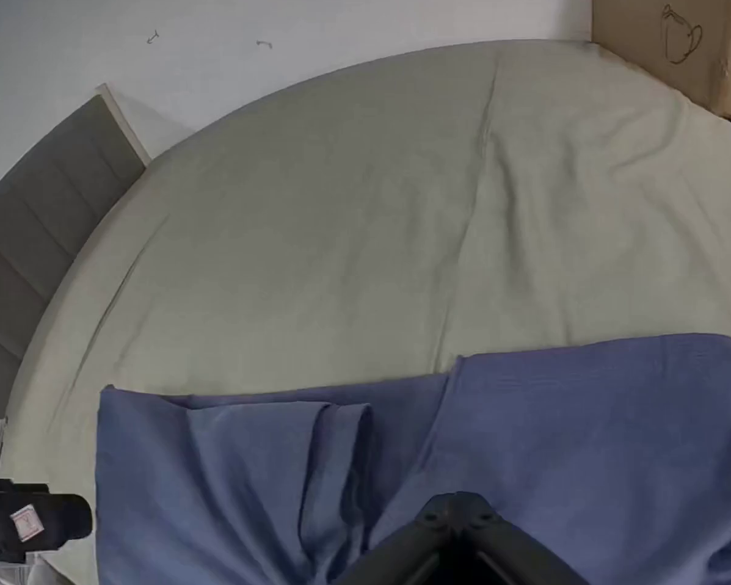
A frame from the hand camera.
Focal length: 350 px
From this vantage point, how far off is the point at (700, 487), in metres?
0.074 metres.
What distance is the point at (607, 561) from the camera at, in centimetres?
8.0 centimetres.
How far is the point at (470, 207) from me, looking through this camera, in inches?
10.8 inches.
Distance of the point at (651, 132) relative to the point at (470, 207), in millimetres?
277 millimetres.
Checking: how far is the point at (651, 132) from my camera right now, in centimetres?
29.4 centimetres.
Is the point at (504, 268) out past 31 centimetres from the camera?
No.
